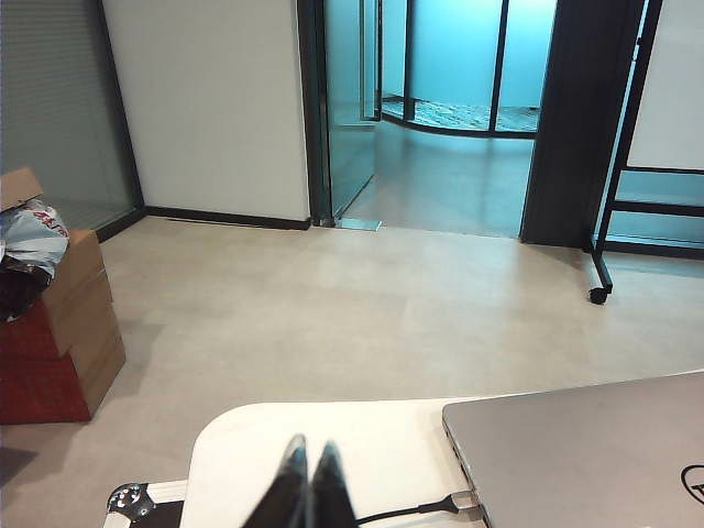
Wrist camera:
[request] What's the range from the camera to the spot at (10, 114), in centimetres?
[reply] Roughly 196.3 cm
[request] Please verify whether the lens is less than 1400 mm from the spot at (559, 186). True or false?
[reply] False
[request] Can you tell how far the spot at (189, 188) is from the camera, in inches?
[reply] Roughly 105.9 in
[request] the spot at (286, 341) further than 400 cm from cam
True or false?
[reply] False
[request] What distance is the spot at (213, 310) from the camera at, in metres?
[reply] Roughly 1.896 m
